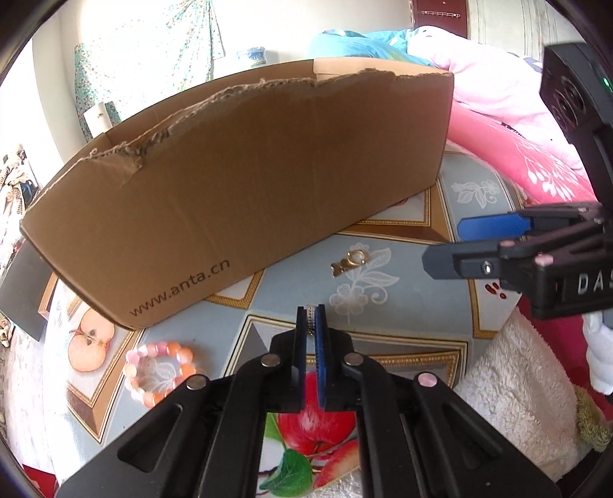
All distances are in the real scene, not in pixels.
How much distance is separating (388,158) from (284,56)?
85.70 inches

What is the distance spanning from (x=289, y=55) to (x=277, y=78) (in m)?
2.00

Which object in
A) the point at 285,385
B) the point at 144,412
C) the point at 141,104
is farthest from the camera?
the point at 141,104

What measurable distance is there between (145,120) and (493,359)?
38.4 centimetres

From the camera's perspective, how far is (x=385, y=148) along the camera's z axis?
134 mm

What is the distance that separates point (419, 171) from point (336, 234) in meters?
0.09

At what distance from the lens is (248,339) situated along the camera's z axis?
0.12m

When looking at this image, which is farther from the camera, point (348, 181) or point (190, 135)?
point (348, 181)

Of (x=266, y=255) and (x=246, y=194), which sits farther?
(x=266, y=255)

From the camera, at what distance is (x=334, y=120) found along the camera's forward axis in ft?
0.34

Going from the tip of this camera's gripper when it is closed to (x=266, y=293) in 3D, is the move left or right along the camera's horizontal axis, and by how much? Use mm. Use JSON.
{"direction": "left", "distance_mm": 25}

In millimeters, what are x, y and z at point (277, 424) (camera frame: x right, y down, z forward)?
(-14, 79, 92)

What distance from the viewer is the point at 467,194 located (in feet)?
0.59

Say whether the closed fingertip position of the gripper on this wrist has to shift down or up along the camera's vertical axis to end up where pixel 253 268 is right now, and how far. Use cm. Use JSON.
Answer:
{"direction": "up", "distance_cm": 2.8}

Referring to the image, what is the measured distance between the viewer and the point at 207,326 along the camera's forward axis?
130mm

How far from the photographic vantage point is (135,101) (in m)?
1.18

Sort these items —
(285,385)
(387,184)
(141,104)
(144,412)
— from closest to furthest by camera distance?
(285,385) → (144,412) → (387,184) → (141,104)

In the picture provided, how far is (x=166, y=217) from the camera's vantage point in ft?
0.30

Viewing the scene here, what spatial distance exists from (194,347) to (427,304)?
5.53 inches

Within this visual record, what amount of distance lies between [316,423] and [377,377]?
0.05 meters

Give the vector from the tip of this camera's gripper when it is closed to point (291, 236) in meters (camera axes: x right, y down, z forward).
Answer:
(-0.009, -0.049, 0.015)

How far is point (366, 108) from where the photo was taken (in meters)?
0.11

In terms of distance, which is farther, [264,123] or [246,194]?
[246,194]

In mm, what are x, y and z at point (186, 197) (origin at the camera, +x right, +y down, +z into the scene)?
(-53, -27, 92)

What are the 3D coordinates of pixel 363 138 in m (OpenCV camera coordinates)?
(0.032, -0.069, 0.120)

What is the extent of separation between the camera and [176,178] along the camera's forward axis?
0.08m

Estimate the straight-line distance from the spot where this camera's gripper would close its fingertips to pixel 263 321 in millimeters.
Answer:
25
